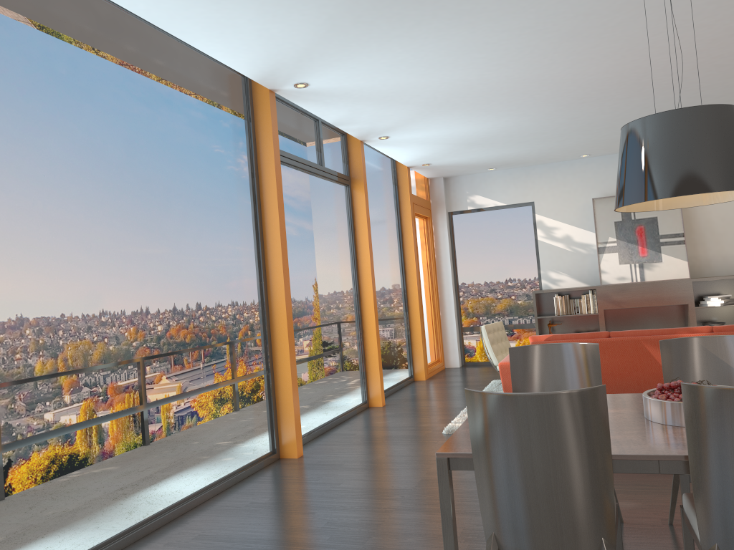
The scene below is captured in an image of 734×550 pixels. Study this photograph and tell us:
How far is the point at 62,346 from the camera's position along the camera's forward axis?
3375 millimetres

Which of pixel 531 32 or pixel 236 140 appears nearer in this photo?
pixel 531 32

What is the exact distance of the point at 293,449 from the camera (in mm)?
5342

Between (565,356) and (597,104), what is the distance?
13.9 feet

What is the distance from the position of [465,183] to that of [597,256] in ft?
7.84

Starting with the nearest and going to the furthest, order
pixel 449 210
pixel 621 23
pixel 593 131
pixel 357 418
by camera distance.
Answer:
pixel 621 23
pixel 357 418
pixel 593 131
pixel 449 210

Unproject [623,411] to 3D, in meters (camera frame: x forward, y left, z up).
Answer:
(2.84, -1.15, -0.64)

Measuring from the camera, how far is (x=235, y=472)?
478 centimetres

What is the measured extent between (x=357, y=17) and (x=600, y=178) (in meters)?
6.71

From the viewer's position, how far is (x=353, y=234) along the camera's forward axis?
7495mm

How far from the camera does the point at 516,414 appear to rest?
2082mm

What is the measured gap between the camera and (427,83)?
564 centimetres

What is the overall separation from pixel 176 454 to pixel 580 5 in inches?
158

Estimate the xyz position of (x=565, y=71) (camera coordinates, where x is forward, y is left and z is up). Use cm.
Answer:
(564, -176, 175)

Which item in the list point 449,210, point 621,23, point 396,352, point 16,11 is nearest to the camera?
point 16,11

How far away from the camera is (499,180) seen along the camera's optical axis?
10327 mm

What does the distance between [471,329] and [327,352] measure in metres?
4.48

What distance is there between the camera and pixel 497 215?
10.4m

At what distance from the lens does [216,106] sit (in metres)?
5.01

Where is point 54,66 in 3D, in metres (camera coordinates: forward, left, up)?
(3.49, 1.72, 1.11)

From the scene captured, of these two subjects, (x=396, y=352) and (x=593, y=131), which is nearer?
(x=593, y=131)

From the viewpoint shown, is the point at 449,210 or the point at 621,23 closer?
the point at 621,23

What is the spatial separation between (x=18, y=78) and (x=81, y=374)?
159cm
